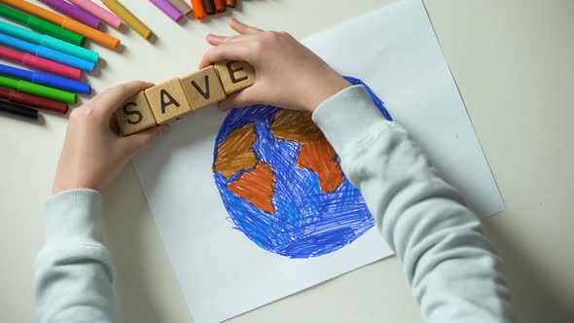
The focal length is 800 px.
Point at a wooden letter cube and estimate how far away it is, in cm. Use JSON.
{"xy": [167, 101], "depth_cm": 66.4}
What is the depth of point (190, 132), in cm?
68.6
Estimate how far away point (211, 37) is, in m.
0.679
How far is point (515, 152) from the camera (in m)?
0.687
